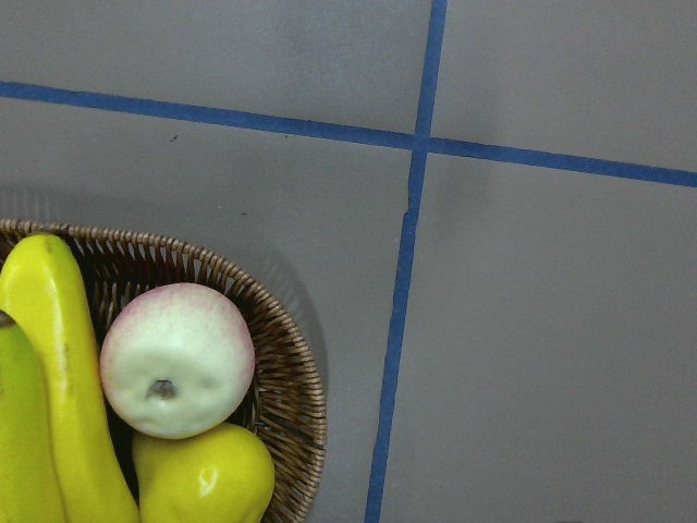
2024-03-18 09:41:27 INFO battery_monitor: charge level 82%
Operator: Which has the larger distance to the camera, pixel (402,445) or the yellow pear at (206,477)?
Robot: pixel (402,445)
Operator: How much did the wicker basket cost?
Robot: The photo can't show what the basket cost, so I can't tell.
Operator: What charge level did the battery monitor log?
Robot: The battery monitor logged a charge level of 82%.
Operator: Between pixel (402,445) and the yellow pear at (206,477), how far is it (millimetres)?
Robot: ~136 mm
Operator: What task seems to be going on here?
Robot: Possibly picking or placing fruit
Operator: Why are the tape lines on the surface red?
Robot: The tape lines aren't red; they are blue.
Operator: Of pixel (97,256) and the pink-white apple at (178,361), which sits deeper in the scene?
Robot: pixel (97,256)
